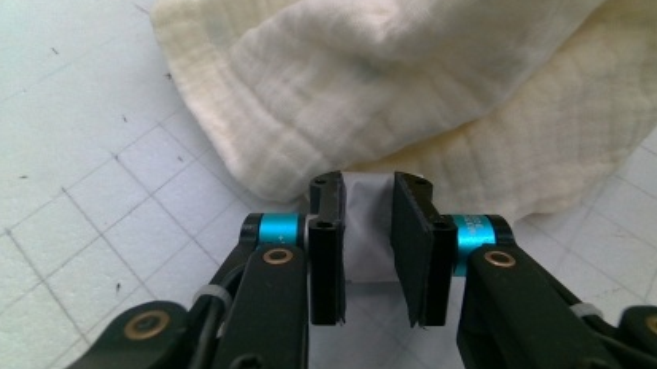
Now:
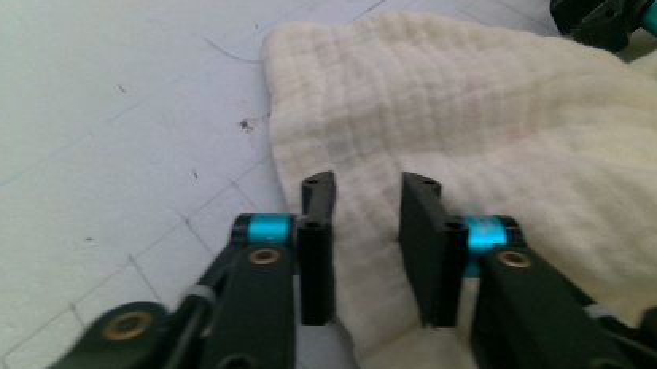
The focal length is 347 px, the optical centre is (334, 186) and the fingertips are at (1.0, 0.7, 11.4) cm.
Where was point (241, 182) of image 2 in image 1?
[166, 122]
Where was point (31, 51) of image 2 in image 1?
out of view
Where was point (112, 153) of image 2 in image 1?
[46, 105]
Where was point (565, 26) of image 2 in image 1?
out of view
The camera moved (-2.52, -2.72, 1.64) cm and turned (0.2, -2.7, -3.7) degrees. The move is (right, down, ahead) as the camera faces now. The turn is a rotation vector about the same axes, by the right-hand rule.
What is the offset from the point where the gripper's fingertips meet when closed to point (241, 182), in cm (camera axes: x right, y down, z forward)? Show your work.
Match in image 1: (166, 122)
Lens distortion: small
Without the rotation = (166, 122) rotated by (-0.2, 2.7, 3.7) degrees = (190, 115)
Parallax in y = 115 − 182 = -67 px
Pixels from centre = 115 − 186 = -71 px
Depth = (focal length × move down − pixels from centre × move ahead) ÷ parallax = (347 × (-2.72) − (-71) × 1.64) ÷ (-67) = (-943.84 − (-116.44)) ÷ (-67) = -827.4 ÷ (-67) = 12.3 cm
Right of the camera = (x − centre x) × depth ÷ focal length = (241 − 334) × 12.3 ÷ 347 = -3.3 cm
Down from the camera = (y − centre y) × depth ÷ focal length = (182 − 186) × 12.3 ÷ 347 = -0.1 cm
Offset = (right, down, depth) − fingertips = (-3.3, -0.1, 12.3) − (1.0, 0.7, 11.4) = (-4.3, -0.8, 0.9) cm
Is that point where the fingertips would close? maybe
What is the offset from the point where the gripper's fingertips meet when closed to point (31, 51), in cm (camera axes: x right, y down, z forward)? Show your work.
Match in image 1: out of view, so can't triangulate
Depth ≈ 15.4 cm
Right of the camera ≈ -13.6 cm
Down from the camera ≈ -6.0 cm
Offset = (right, down, depth) − fingertips = (-13.6, -6.0, 15.4) − (1.0, 0.7, 11.4) = (-14.6, -6.7, 4.0) cm
Is that point where the fingertips would close? no
